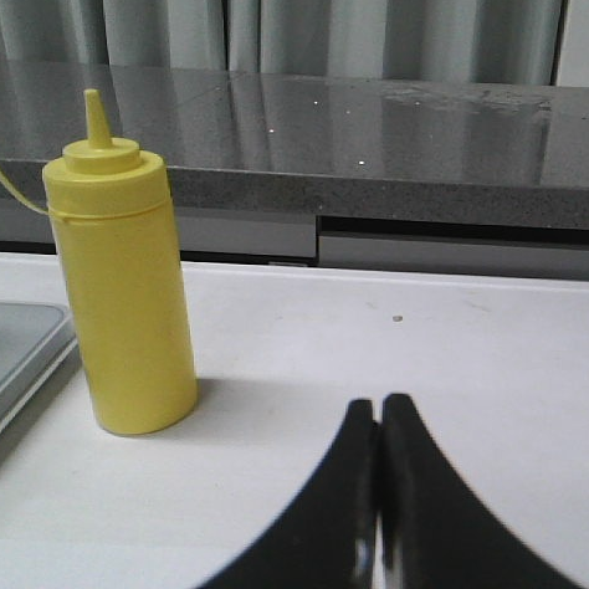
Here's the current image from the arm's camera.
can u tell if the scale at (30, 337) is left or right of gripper From what I can see, left.
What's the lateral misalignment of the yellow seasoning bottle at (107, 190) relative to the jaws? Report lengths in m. Estimate: 0.14 meters to the left.
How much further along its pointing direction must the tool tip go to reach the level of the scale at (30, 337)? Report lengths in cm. 27 centimeters along the approach axis.
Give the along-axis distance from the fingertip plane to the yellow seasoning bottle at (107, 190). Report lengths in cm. Estimated 20 centimeters.
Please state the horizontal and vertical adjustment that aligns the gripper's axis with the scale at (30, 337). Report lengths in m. Move the gripper 0.23 meters to the left and 0.11 meters down.
